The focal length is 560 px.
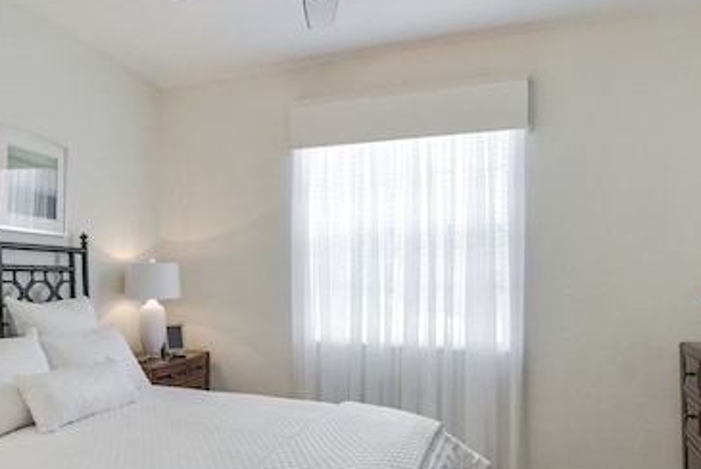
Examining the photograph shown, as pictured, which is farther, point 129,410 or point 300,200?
point 300,200

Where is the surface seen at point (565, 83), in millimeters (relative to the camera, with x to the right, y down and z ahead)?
(1247, -881, 3735)

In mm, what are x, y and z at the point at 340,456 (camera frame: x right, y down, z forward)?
(-36, 735, 1820)

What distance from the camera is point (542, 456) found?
3580 millimetres

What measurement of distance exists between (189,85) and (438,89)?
6.15 feet

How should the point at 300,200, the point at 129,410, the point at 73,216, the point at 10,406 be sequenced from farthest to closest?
the point at 300,200, the point at 73,216, the point at 129,410, the point at 10,406

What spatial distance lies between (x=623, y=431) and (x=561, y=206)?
1.38 m

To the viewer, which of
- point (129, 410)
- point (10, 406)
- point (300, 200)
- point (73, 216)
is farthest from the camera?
point (300, 200)

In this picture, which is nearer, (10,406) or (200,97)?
(10,406)

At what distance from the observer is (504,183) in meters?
3.71

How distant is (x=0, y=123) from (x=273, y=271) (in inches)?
78.7

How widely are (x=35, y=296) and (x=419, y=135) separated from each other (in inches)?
100.0

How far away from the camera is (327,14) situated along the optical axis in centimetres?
250

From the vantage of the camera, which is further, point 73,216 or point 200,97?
point 200,97

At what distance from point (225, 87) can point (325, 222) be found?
1.31 m

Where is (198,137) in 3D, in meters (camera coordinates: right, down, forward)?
(-1.18, -0.74, 4.29)

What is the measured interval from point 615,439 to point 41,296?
3.47 meters

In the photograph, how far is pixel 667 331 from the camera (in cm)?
351

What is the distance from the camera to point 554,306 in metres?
3.64

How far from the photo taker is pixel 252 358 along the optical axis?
4.06 metres

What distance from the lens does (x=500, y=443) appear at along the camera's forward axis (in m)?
3.60

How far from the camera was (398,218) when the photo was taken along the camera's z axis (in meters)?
3.84

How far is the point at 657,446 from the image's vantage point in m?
3.47
